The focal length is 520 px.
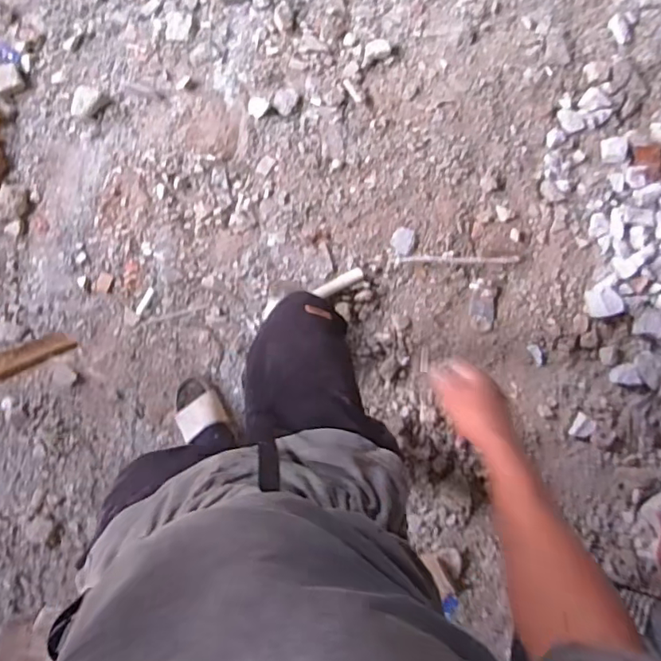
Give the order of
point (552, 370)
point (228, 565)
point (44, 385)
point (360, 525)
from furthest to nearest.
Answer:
point (552, 370)
point (44, 385)
point (360, 525)
point (228, 565)

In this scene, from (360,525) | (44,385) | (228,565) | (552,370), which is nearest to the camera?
(228,565)

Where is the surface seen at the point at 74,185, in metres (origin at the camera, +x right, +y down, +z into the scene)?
(-0.645, -0.371, 1.219)

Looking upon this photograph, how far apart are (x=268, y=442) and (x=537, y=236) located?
3.826 ft

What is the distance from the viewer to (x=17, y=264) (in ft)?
3.987

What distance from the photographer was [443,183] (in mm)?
1395

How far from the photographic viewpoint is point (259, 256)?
1304mm

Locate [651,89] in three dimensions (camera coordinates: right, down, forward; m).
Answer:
(0.967, -0.743, 1.516)

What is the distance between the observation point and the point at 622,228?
1.467m

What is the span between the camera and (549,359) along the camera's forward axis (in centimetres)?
144.6

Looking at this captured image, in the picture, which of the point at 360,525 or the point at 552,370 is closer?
the point at 360,525

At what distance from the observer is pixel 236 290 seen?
51.21 inches

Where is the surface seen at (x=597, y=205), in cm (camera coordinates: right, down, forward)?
(76.1, -37.6, 147.9)

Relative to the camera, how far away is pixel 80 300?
4.082 ft

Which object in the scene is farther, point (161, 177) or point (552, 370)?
point (552, 370)

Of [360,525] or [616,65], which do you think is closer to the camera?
[360,525]

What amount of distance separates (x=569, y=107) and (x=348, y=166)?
69.3cm

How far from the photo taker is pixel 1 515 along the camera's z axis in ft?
3.975

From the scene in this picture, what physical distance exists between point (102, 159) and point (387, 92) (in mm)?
785

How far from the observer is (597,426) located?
1460mm

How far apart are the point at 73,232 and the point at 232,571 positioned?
1.126m

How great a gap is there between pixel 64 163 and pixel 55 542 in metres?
0.895

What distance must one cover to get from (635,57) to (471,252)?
2.594 feet
